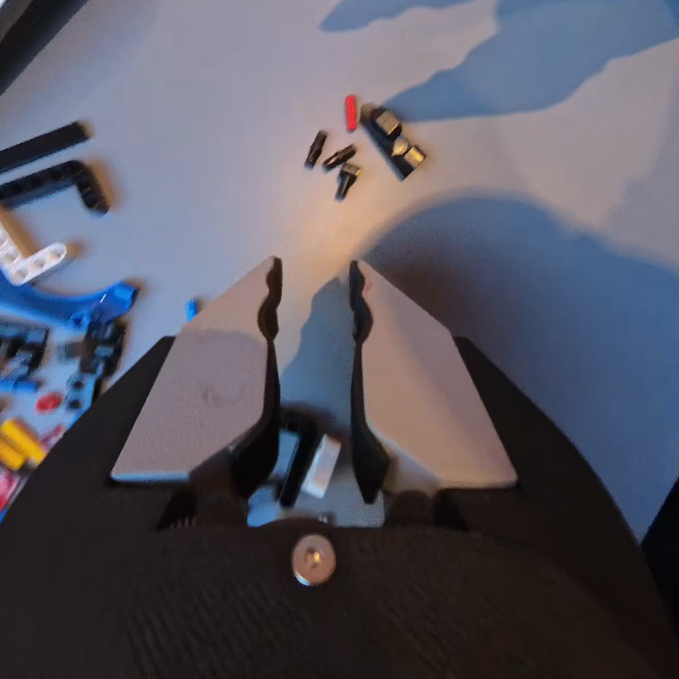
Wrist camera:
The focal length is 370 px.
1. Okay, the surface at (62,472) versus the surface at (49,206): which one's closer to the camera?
Between the surface at (62,472) and the surface at (49,206), the one that comes first in depth is the surface at (62,472).
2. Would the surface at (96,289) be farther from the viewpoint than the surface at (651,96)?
no
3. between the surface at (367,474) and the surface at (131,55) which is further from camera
Between the surface at (131,55) and the surface at (367,474), the one that lies farther from the camera is the surface at (131,55).
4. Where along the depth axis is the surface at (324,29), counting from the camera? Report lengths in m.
Relative to the camera, the surface at (324,29) sits at a depth of 0.16 m.
